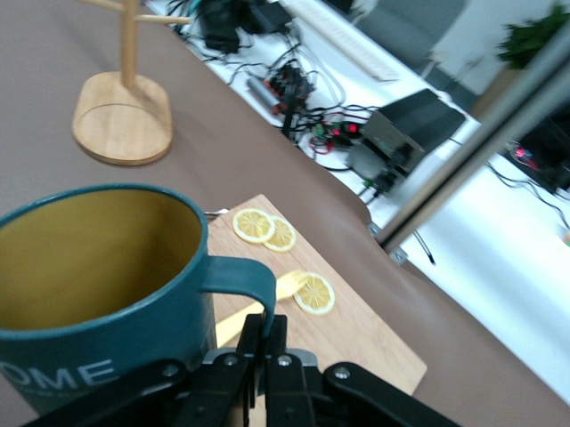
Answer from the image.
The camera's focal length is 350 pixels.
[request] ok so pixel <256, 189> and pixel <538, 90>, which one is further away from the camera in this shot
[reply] pixel <256, 189>
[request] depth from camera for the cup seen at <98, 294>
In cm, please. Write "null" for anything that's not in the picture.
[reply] 15.8
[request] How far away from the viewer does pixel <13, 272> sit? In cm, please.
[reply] 12.6
